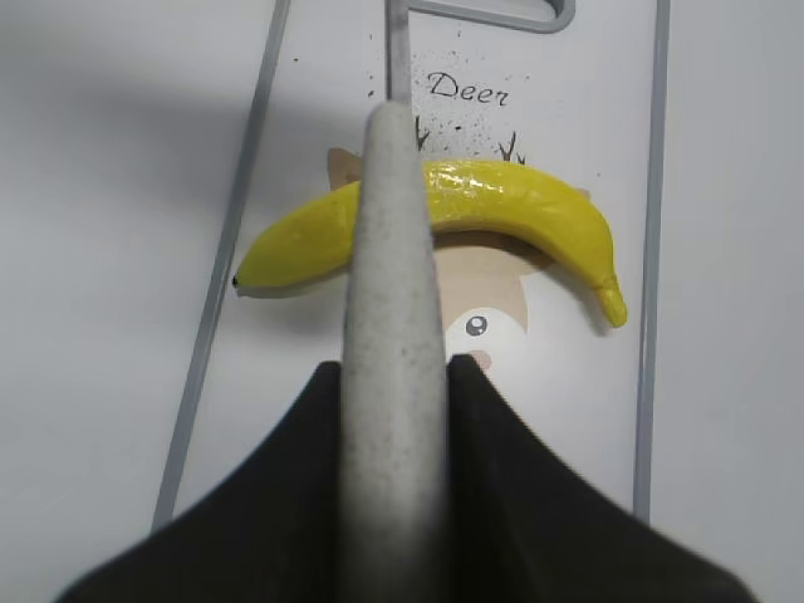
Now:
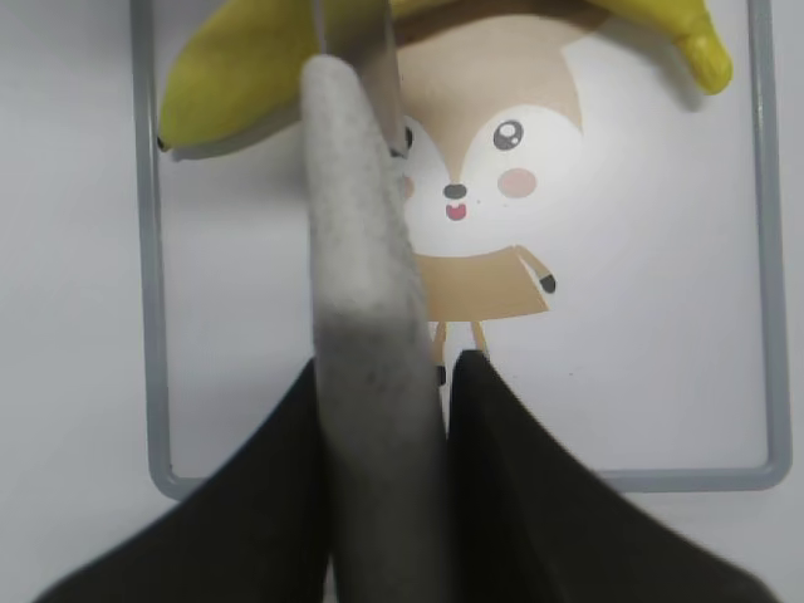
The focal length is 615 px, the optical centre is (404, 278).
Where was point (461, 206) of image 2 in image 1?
hidden
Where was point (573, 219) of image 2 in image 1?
[513, 393]
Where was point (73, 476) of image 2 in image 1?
[78, 530]
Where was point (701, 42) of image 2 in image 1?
[609, 293]
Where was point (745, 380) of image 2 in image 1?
hidden
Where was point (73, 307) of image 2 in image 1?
[124, 388]
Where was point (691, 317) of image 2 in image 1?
hidden
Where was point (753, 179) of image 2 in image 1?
[637, 390]
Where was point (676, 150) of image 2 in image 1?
[588, 359]
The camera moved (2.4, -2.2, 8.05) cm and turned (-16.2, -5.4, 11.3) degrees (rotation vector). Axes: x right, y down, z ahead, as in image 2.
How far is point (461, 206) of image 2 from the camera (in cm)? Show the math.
Match in image 1: hidden, so can't triangulate
Estimated depth ≈ 21.9 cm
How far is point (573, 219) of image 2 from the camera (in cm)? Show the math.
Match in image 1: (513, 393)
Lens distortion: small
Without the rotation = (513, 393) rotated by (16.2, 5.4, -11.3) degrees = (577, 189)
Parallax in y = 189 - 219 = -30 px
Pixels from centre = 189 - 278 = -89 px
Depth = (focal length * move down - pixels from centre * move ahead) / parallax = (615 * (-2.2) - (-89) * 8.05) / (-30) = (-1353 - (-716.45)) / (-30) = -636.55 / (-30) = 21.2 cm
